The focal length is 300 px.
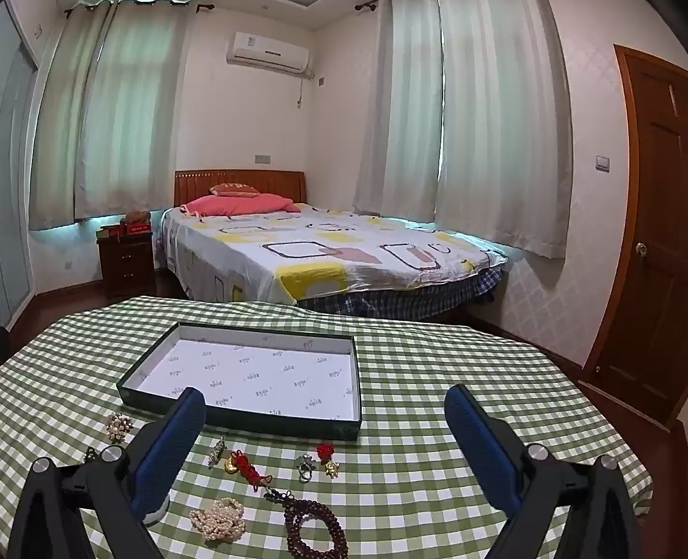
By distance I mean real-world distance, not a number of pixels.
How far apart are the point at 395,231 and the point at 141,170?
2.079 meters

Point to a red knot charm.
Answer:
(247,468)

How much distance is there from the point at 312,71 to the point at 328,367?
334.4 centimetres

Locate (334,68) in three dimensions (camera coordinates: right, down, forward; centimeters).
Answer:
(-4.9, -217.6, 248.2)

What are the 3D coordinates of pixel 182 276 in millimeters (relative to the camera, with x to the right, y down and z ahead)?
(-972, -38, 1608)

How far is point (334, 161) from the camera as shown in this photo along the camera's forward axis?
269.8 centimetres

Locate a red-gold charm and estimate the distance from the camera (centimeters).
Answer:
[327, 458], 28.2 centimeters

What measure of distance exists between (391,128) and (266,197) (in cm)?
116.7

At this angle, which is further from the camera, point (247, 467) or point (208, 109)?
point (208, 109)

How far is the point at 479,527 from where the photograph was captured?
0.640 ft

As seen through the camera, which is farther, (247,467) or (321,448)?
(321,448)

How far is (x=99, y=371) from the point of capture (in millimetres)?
356

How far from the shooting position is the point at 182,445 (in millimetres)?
77

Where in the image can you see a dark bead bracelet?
(315,526)

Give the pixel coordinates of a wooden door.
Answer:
(667,247)

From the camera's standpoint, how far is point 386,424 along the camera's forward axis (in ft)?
1.148

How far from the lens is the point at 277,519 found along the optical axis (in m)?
0.203

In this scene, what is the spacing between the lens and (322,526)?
7.98 inches

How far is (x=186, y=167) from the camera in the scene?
7.427 ft

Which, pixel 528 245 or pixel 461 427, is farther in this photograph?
pixel 528 245

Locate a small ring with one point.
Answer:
(304, 467)

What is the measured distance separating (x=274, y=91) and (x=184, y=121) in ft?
3.255

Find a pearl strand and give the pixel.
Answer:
(218, 519)
